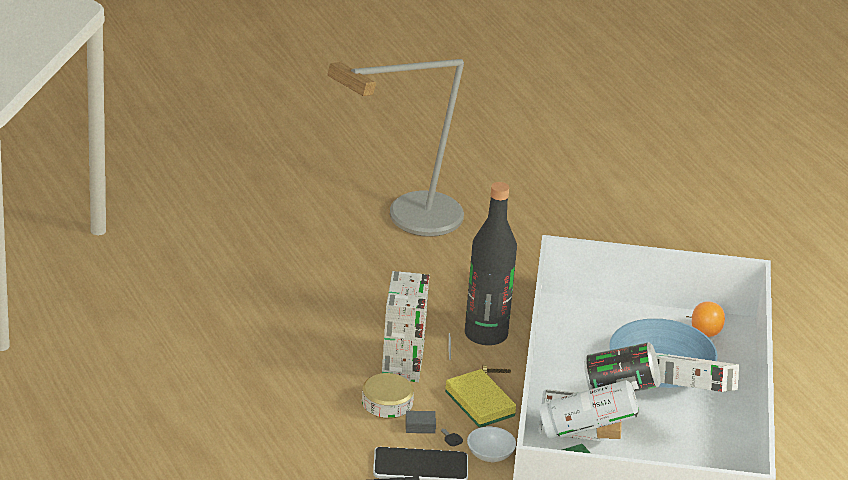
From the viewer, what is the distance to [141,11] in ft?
16.265

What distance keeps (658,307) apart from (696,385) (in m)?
0.384

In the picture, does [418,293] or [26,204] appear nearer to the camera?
[418,293]

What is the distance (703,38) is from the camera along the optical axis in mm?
5013

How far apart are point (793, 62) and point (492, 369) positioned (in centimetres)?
131.5

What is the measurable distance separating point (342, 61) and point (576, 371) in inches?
43.46

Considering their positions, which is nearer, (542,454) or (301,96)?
(542,454)

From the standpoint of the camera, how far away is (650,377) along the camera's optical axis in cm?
376.5

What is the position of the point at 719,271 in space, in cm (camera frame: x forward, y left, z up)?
(412.7, -51.8, -5.5)

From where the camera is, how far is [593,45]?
495.8 centimetres

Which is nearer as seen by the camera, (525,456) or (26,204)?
(525,456)

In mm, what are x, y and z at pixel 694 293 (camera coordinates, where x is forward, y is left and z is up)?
(4159, -478, -94)

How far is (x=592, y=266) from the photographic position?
4150 mm

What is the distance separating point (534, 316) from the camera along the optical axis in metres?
3.930

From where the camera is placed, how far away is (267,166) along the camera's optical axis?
14.720 feet

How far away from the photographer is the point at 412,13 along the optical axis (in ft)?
16.483

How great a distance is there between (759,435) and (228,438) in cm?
86.8
